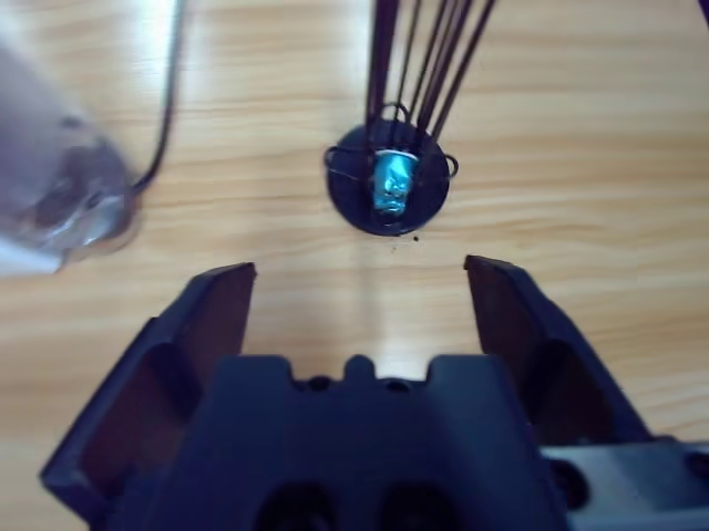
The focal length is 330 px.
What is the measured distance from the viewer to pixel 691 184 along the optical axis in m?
0.314

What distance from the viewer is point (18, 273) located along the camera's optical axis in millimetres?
264

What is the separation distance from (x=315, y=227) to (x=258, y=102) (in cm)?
13.6

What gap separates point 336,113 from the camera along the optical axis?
0.313 meters

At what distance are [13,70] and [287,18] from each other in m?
0.253

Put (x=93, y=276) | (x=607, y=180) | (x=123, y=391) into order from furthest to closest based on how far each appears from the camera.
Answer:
(x=607, y=180), (x=93, y=276), (x=123, y=391)

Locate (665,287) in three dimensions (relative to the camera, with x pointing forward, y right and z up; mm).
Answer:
(294, 275, -6)

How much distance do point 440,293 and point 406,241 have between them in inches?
2.15

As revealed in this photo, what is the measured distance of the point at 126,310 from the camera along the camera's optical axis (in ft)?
0.889

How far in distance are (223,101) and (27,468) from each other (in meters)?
0.350

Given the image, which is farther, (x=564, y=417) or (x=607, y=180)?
(x=607, y=180)

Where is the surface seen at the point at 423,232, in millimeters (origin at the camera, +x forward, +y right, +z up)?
(294, 54, 43)

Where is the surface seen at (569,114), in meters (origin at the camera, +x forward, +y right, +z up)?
(0.322, 0.204, 0.164)

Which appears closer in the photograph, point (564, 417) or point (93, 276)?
point (564, 417)

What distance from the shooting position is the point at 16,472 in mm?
243

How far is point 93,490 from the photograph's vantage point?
0.165ft

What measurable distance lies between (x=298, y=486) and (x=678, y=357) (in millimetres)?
376

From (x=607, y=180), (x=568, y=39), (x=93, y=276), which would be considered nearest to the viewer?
(x=93, y=276)

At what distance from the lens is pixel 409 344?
10.82 inches

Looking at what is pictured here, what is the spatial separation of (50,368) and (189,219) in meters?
0.163

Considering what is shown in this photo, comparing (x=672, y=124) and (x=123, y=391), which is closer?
(x=123, y=391)

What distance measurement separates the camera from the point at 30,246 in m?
0.236

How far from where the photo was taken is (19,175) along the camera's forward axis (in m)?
0.176
